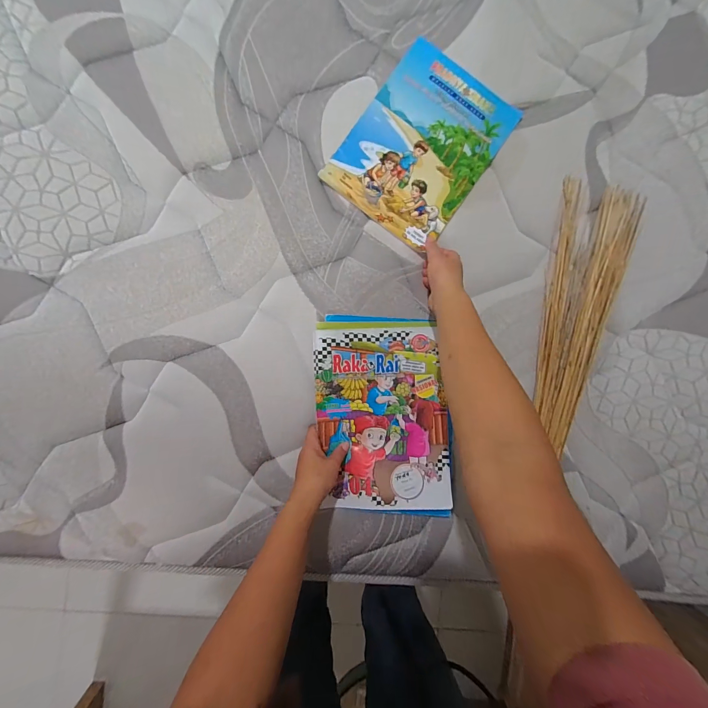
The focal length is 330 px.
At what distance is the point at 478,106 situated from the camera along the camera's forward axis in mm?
525

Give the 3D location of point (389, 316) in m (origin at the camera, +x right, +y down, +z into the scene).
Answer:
(0.056, -0.059, 0.521)

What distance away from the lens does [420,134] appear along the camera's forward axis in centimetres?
52.2

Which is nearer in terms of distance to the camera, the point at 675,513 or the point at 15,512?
the point at 15,512

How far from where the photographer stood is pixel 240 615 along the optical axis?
320 millimetres

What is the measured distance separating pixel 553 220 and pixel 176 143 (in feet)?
1.948

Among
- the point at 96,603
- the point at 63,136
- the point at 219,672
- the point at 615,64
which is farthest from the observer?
the point at 96,603

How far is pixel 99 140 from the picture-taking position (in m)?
0.480

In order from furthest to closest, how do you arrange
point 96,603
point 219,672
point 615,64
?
point 96,603 > point 615,64 > point 219,672

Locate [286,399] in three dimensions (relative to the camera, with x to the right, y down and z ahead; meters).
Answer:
(-0.105, 0.070, 0.513)

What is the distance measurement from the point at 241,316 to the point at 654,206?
0.677m

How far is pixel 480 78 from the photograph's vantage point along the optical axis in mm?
532

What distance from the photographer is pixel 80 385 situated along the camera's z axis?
1.560 ft

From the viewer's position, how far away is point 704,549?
1.768 feet

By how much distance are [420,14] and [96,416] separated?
0.786 metres

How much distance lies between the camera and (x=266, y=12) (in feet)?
1.640

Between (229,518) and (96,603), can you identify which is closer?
(229,518)

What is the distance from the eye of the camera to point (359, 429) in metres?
0.522

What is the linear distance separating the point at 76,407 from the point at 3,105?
44.3 centimetres

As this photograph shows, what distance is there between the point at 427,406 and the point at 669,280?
1.488 feet

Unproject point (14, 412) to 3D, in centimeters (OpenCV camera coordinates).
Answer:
(-48.0, 8.3, 47.0)

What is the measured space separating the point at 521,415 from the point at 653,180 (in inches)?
20.85

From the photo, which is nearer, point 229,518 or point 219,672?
point 219,672
